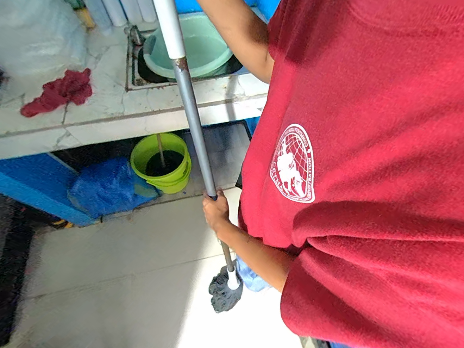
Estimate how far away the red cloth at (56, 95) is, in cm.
69.0
